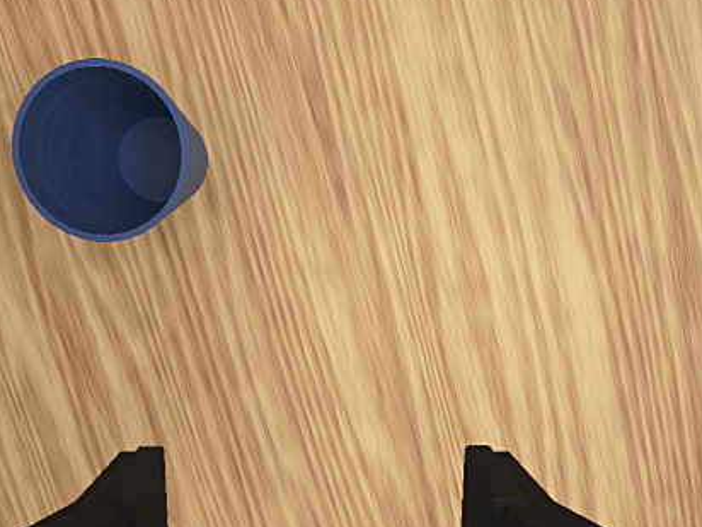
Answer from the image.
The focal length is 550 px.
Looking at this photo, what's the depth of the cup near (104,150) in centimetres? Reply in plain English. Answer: Depth: 28.2 centimetres.
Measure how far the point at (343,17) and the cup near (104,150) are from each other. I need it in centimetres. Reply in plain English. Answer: Somewhere around 14.3 centimetres.
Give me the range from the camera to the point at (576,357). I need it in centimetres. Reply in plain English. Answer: 32.3 centimetres or so.
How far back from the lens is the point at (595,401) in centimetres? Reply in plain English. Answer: Maybe 32.7 centimetres.
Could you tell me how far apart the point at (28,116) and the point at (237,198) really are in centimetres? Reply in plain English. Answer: That's roughly 11.3 centimetres.
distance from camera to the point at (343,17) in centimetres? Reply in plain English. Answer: It's about 29.3 centimetres away.
